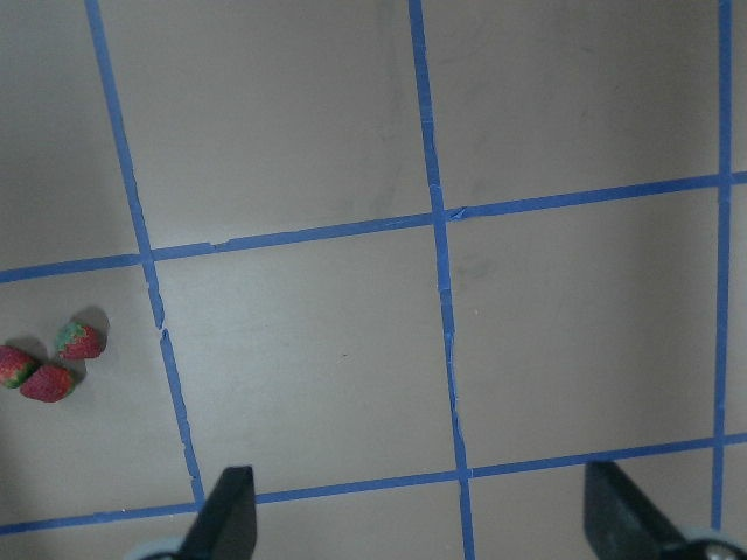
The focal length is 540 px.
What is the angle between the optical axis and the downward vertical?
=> ~13°
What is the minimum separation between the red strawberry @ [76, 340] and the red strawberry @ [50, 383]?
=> ~1.5 centimetres
